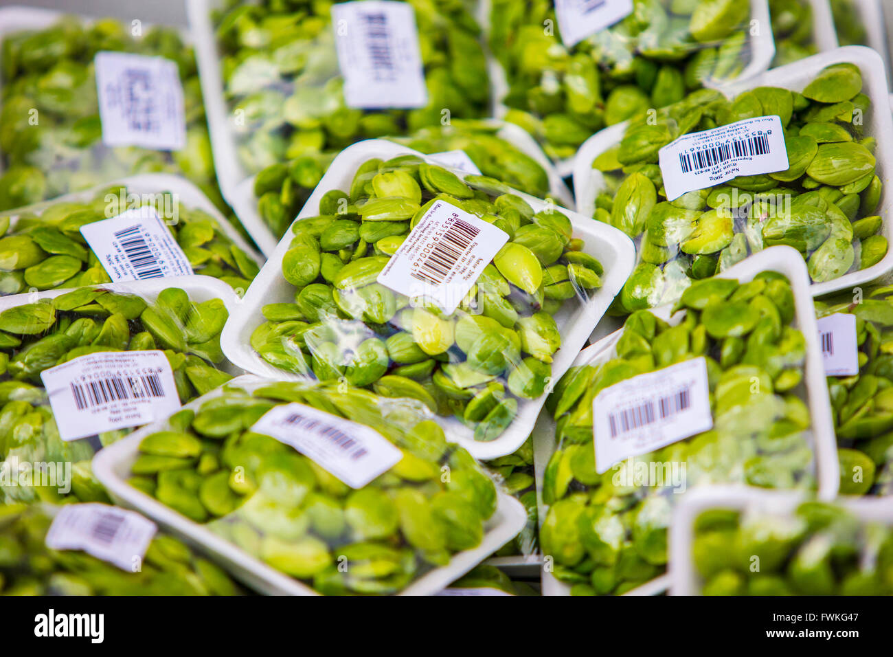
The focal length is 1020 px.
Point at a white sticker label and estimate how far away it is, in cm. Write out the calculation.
Position in the image: (331, 442)
Endpoints: (264, 416), (392, 466)
Size in pixels = √((392 - 264)² + (466 - 416)²) = 137 px
True size ≈ 4.7 cm
Distance from the camera = focal length × true size / size in pixels = 1020 × 4.7 / 137 = 35.0 cm
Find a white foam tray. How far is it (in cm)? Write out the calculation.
Position in the image: (257, 570)
Endpoints: (97, 476), (503, 544)
Size in pixels = √((503 - 97)² + (544 - 476)²) = 412 px
True size ≈ 13.6 cm
Distance from the camera = focal length × true size / size in pixels = 1020 × 13.6 / 412 = 33.7 cm
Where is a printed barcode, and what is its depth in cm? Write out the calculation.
Position in the image: (116, 390)
Endpoints: (74, 395), (161, 384)
Size in pixels = √((161 - 74)² + (395 - 384)²) = 88 px
True size ≈ 3.2 cm
Distance from the camera = focal length × true size / size in pixels = 1020 × 3.2 / 88 = 37.1 cm
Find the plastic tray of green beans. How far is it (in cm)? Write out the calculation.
Position in the image: (307, 498)
Endpoints: (97, 458), (521, 526)
Size in pixels = √((521 - 97)² + (526 - 458)²) = 429 px
True size ≈ 14.3 cm
Distance from the camera = focal length × true size / size in pixels = 1020 × 14.3 / 429 = 34.0 cm
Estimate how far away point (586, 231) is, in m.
0.431
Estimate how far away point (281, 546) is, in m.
0.327
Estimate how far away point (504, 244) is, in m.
0.396
